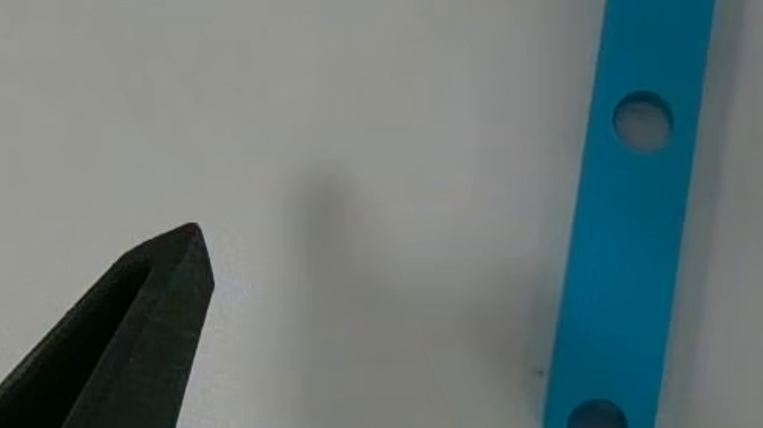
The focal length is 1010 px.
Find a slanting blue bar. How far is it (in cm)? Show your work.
Location: (612, 332)
Edge pixels: (590, 119), (696, 135)
Span in pixels = √((696 − 590)² + (135 − 119)²) = 107 px
Actual span ≈ 1.7 cm
Depth = focal length × actual span ÷ span in pixels = 1010 × 1.7 ÷ 107 = 16.0 cm
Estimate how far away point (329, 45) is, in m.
0.17
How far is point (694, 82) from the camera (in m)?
0.16
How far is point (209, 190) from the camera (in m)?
0.17
